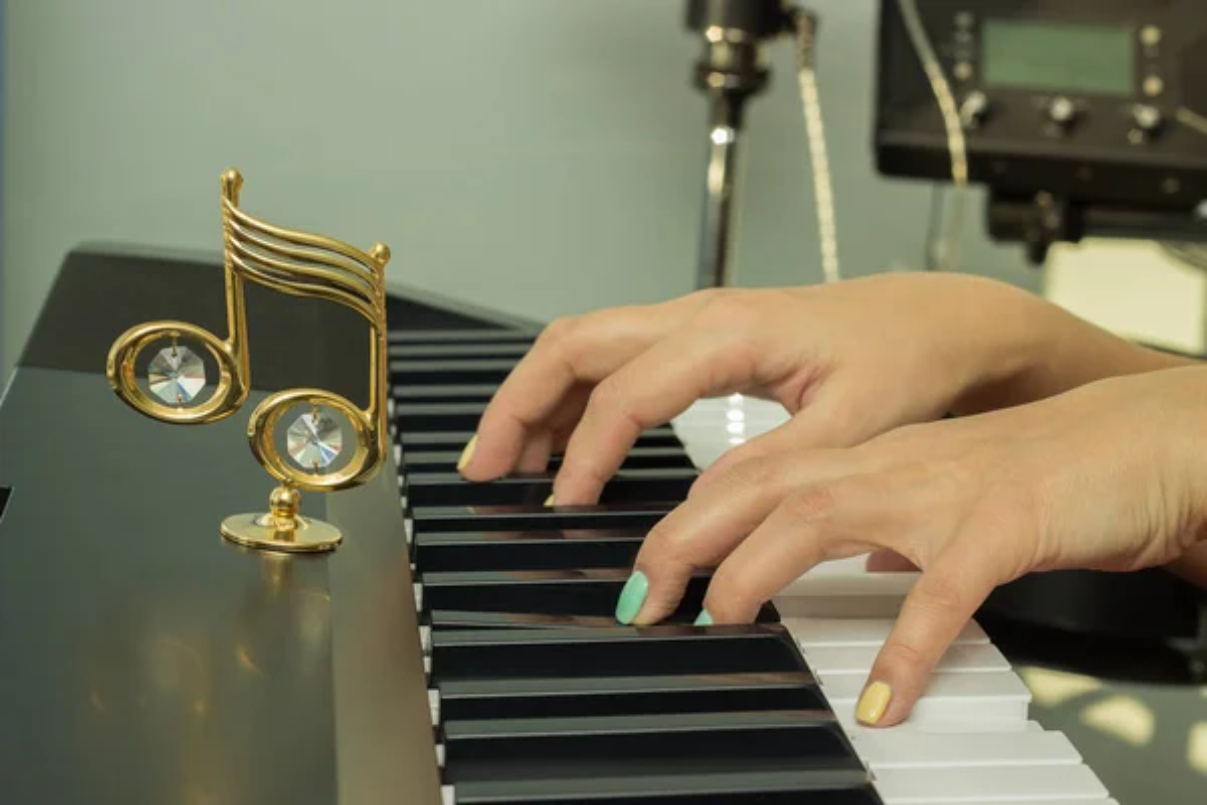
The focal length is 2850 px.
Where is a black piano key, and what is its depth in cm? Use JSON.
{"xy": [644, 743], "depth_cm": 62.1}
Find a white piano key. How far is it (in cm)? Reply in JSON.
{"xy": [962, 749], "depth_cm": 64.2}
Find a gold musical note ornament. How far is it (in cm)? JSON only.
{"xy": [236, 375], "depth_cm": 74.2}
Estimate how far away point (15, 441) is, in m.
0.81
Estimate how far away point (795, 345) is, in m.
0.83
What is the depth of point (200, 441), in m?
0.82
